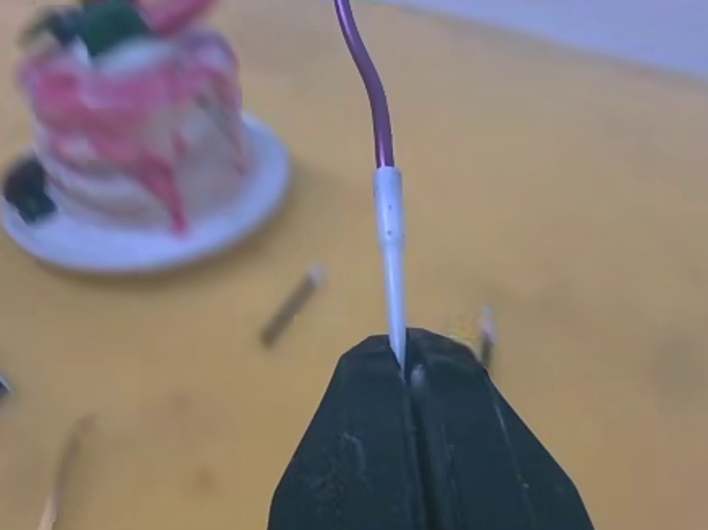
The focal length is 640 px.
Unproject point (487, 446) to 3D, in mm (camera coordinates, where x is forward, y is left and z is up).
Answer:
(68, -14, -20)

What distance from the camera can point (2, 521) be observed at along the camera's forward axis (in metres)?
0.172

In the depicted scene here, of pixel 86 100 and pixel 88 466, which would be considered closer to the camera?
pixel 88 466

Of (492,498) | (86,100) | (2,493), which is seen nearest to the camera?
(492,498)

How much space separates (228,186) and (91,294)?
6.7 cm

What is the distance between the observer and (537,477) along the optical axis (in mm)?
65

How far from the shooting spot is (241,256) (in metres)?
0.252

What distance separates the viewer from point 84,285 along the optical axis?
238 millimetres

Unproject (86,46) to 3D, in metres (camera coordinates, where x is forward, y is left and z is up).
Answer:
(0.219, 0.093, 0.076)

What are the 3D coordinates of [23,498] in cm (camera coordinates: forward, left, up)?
(17.6, 9.5, -6.7)

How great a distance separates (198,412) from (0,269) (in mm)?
110

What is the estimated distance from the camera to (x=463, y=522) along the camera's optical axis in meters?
0.059

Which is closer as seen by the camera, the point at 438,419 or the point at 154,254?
the point at 438,419

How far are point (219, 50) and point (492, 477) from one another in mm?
209

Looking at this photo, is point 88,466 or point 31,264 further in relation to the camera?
point 31,264

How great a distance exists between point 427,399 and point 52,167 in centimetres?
21.6

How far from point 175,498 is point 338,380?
0.121 m

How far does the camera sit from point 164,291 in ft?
0.778

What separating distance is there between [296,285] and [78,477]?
0.327 feet

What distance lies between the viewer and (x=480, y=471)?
0.211ft

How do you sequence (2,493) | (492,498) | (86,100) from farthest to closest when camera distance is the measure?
(86,100) → (2,493) → (492,498)

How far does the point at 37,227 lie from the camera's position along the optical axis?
0.811 ft

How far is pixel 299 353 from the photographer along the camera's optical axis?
8.50 inches
